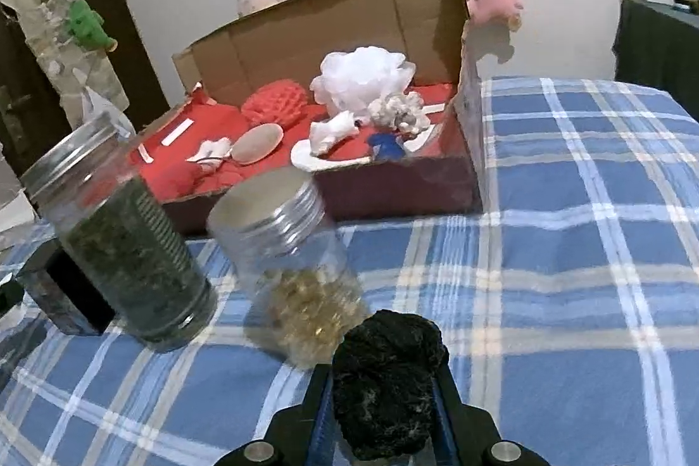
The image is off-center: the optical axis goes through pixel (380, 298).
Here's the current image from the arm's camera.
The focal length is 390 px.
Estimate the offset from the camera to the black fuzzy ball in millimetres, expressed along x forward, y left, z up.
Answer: (101, -2, -29)
